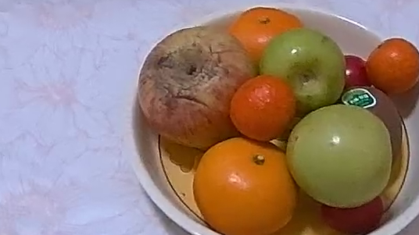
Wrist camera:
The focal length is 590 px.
[request] open gripper how much for the wrinkled brown apple at column 192, row 87, in cm? Reply in plain English.
[reply] That'd be about 5.9 cm.
[request] How far do you reckon the pink floral cloth at column 14, row 114 is from the wrinkled brown apple at column 192, row 87, in cm? Reply in plain English.
[reply] About 15.2 cm.
[request] the wrinkled brown apple at column 192, row 87 vs the pink floral cloth at column 14, row 114, which is further away
Reply in plain English.
[reply] I'd go with the pink floral cloth.
